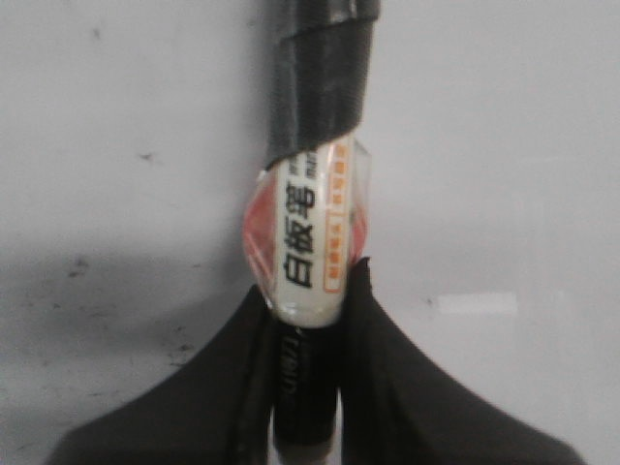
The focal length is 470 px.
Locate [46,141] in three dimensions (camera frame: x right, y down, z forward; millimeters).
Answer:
(-66, -17, 120)

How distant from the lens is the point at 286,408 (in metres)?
0.110

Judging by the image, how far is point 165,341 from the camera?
0.493ft

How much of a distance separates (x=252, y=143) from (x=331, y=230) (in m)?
0.037

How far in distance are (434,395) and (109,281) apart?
10.2 cm

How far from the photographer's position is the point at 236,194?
127 mm

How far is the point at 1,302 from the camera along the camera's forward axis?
14.2 centimetres

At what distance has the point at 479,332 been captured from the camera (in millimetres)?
152

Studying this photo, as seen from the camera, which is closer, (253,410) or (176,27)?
(253,410)

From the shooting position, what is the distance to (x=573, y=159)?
0.409 feet

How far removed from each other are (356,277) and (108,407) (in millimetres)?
108

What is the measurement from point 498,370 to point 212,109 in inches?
4.89

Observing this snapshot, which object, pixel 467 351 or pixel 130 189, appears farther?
pixel 467 351

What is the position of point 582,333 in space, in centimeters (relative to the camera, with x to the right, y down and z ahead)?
(8.7, 3.9, 15.3)

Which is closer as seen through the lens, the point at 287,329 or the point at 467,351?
the point at 287,329

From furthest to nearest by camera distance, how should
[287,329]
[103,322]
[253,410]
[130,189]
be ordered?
[103,322], [130,189], [287,329], [253,410]

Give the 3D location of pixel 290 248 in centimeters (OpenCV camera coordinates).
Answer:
(-0.4, 0.8, 9.9)

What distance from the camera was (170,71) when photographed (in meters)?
0.112

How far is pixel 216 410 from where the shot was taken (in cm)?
6.6

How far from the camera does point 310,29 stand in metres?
0.084

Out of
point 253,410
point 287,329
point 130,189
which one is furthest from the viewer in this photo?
point 130,189

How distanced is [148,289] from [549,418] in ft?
0.478

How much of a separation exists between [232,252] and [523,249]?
83 mm
